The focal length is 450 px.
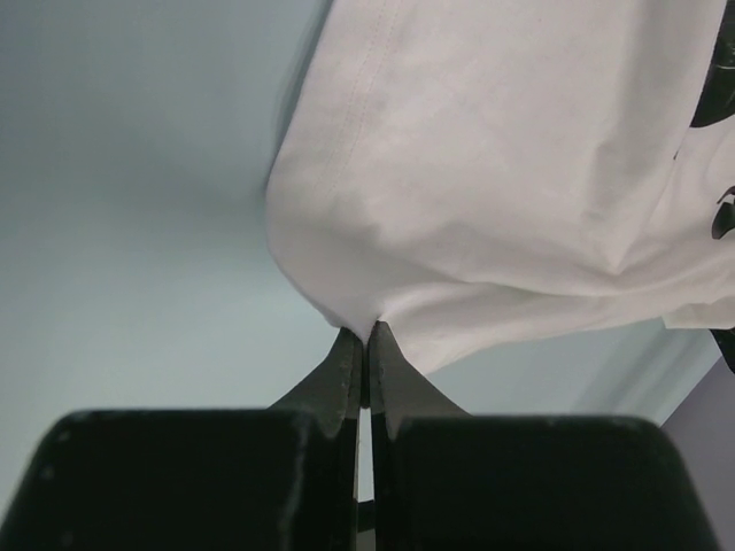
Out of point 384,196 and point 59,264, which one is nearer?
point 59,264

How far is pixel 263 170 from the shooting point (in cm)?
15.3

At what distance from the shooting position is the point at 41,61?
0.11m

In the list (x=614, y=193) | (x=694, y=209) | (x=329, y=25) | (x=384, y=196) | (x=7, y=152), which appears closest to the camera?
(x=7, y=152)

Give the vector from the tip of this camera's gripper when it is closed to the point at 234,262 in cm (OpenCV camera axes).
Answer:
(-4.9, -2.4, 1.6)

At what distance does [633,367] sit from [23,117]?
548 millimetres

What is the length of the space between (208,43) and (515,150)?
139mm

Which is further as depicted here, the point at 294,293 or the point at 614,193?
the point at 614,193

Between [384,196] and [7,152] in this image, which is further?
[384,196]

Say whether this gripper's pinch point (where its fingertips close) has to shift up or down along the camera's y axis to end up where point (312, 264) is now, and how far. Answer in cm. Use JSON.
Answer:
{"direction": "up", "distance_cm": 2.3}

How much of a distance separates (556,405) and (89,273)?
1.348 ft

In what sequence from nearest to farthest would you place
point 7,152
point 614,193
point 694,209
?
point 7,152 < point 614,193 < point 694,209

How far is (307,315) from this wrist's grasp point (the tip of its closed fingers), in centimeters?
5.5

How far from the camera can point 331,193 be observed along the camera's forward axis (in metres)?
0.17

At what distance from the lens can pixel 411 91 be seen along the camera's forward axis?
0.16 meters

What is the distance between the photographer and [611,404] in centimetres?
51.9

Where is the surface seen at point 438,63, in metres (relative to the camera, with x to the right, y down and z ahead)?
(0.024, -0.079, 0.163)

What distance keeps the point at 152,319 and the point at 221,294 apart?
25 mm

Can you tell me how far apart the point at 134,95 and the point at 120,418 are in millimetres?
117

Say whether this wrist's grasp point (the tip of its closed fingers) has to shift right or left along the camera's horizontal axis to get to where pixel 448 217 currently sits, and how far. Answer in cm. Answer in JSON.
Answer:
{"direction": "right", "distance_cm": 3.7}

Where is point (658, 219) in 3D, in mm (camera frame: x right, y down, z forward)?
(196, -40, 303)

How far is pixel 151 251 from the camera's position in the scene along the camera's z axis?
148mm

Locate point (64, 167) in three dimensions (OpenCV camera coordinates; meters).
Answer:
(-0.086, -0.031, 0.124)

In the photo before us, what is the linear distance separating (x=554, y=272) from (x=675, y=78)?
0.11 m

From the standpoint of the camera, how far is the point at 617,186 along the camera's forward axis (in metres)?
0.24

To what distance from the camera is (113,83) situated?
119mm

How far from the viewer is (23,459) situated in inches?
6.50
